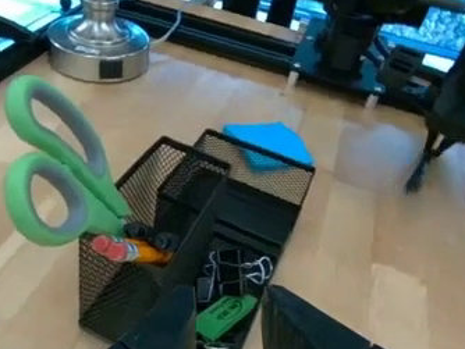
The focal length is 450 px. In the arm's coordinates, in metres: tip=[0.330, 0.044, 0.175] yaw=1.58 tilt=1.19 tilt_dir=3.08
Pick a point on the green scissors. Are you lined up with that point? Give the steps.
Green scissors: pixel (78, 175)
Going straight down, the gripper lands: below the image
Offset right in the image ≈ -0.050 m
Offset up in the image ≈ 0.110 m
Image right, in the arm's axes = (cos(yaw), sin(yaw)) = (cos(1.58), sin(1.58)) = (-0.009, 1.000)
Image up, in the arm's axes = (-sin(yaw), cos(yaw)) = (-1.000, -0.009)
Move = offset right × image right + offset up × image up = -0.050 × (-0.009, 1.000) + 0.110 × (-1.000, -0.009) = (-0.110, -0.051) m
Target = tip + move = (0.330, 0.044) + (-0.110, -0.051) = (0.220, -0.007) m
Distance to move = √((-0.110)² + (-0.051)²) = 0.121 m
Lined up (within 0.02 m)? 0.121 ≥ 0.02, so no
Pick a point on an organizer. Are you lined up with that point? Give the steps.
Organizer: pixel (121, 287)
Going straight down, the gripper lands: below the image
Offset right in the image ≈ -0.024 m
Offset up in the image ≈ 0.120 m
Image right, in the arm's axes = (cos(yaw), sin(yaw)) = (cos(1.58), sin(1.58)) = (-0.009, 1.000)
Image up, in the arm's axes = (-sin(yaw), cos(yaw)) = (-1.000, -0.009)
Move = offset right × image right + offset up × image up = -0.024 × (-0.009, 1.000) + 0.120 × (-1.000, -0.009) = (-0.120, -0.025) m
Target = tip + move = (0.330, 0.044) + (-0.120, -0.025) = (0.210, 0.019) m
Distance to move = √((-0.120)² + (-0.025)²) = 0.123 m
Lined up (within 0.02 m)? 0.123 ≥ 0.02, so no
